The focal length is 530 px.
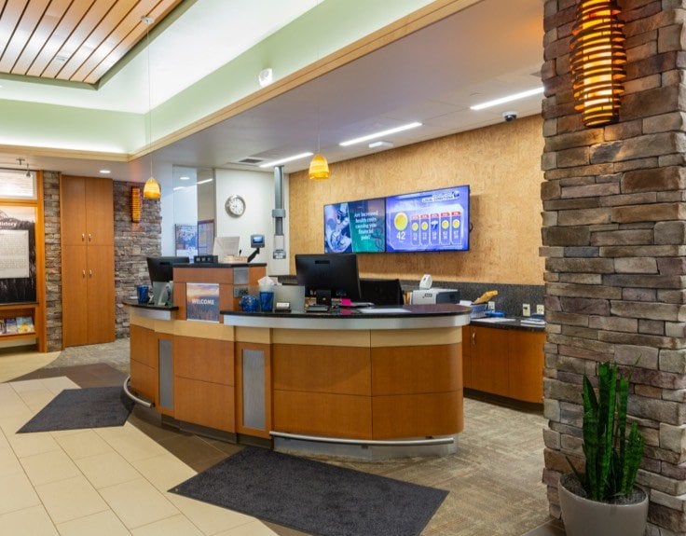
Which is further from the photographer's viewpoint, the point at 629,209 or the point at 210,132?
the point at 210,132

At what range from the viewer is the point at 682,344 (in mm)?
2471

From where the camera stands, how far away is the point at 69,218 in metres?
8.93

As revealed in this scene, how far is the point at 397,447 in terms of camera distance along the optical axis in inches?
154

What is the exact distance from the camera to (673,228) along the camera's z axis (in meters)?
2.46

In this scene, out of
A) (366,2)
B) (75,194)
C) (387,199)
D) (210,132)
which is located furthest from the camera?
(75,194)

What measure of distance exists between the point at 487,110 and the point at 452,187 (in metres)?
1.17

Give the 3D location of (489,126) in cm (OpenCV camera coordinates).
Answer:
(173, -167, 625)

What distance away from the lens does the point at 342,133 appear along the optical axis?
21.6ft

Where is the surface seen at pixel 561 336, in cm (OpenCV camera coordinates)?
(121, 38, 294)

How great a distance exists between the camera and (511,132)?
19.7 ft

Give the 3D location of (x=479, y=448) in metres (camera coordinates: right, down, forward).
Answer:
(1.06, 1.40, 4.12)

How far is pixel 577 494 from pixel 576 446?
0.31 metres

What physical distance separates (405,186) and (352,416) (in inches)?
165

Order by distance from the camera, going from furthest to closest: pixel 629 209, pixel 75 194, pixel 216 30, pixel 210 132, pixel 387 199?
pixel 75 194 > pixel 387 199 > pixel 210 132 > pixel 216 30 > pixel 629 209

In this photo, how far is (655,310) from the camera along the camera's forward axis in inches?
99.9

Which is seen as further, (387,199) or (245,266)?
(387,199)

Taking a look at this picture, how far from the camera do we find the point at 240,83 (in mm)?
5957

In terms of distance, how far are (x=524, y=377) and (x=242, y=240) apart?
225 inches

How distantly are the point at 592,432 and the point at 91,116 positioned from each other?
796 cm

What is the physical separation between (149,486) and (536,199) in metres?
4.63

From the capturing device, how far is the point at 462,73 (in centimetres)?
434

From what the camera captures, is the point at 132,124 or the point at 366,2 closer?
the point at 366,2
